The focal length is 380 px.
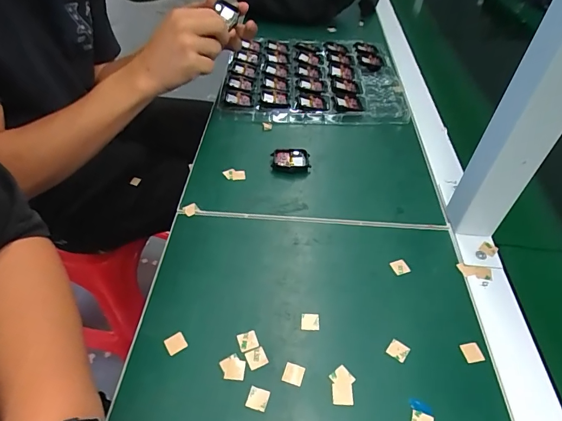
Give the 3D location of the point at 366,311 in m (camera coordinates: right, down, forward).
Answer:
(0.078, 0.093, 0.350)

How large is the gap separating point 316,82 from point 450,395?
45.9cm

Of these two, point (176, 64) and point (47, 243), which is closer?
point (47, 243)

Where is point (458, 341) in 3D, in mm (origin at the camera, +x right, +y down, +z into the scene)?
(151, 112, 326)

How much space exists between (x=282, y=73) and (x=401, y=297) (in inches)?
16.62

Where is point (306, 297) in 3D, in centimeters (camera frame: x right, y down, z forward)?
(2.4, 8.1, 35.3)

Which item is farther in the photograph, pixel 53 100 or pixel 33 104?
pixel 53 100

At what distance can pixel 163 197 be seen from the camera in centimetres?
66.6

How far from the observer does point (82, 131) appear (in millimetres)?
491

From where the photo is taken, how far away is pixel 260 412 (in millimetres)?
284

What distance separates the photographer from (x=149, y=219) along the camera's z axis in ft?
2.25

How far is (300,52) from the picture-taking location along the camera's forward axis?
67.9cm

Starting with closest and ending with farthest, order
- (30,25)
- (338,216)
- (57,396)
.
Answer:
(57,396), (338,216), (30,25)

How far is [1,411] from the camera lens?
231 millimetres

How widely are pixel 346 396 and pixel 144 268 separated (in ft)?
3.56

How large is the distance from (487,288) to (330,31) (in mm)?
602

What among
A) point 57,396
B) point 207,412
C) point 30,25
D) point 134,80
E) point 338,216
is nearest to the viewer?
point 57,396

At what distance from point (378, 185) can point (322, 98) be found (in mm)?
188

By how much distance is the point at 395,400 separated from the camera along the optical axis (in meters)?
0.29

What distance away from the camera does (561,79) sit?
27.1cm

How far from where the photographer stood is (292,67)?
63.8 centimetres

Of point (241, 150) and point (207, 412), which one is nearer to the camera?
point (207, 412)

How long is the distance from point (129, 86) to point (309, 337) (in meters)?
0.38
